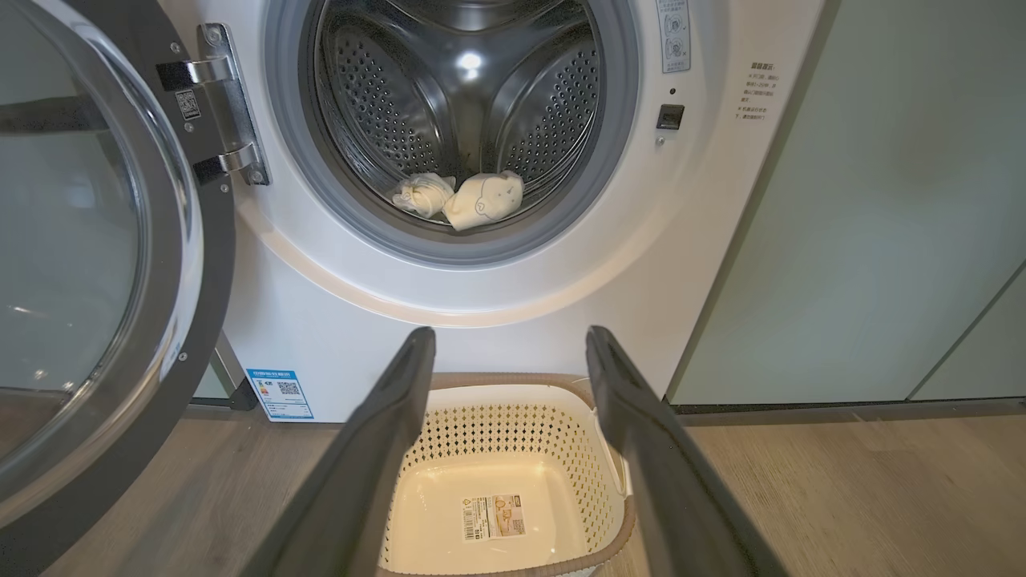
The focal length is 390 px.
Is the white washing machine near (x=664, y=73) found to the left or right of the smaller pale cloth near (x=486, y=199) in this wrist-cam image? right
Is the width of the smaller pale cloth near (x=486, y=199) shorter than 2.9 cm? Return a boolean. false
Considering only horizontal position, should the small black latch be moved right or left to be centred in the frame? left
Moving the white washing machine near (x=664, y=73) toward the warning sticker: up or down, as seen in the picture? down
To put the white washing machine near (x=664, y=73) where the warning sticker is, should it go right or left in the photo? left
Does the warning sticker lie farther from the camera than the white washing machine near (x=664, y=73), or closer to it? farther
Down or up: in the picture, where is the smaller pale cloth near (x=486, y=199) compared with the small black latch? down
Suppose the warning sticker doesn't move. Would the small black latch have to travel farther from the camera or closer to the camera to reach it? farther
